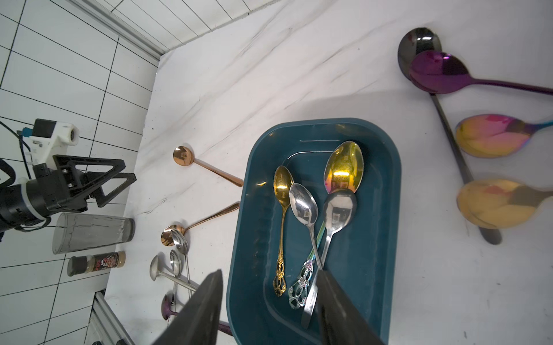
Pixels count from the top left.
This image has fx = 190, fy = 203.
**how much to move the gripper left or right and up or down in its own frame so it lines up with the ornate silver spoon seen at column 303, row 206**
4.3 cm to the right / 5.7 cm down

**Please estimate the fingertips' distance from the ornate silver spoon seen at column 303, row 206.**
15.7 cm

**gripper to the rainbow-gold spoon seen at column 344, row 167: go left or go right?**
right

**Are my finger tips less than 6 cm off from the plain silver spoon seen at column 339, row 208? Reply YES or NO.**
NO

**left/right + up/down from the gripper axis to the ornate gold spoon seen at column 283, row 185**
1.8 cm to the right / 4.3 cm down

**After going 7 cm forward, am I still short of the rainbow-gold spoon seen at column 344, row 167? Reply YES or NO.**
YES

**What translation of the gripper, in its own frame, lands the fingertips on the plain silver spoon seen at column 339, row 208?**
8.1 cm to the right / 4.8 cm down / 12.2 cm forward

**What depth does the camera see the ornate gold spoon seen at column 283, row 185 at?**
26.1 cm

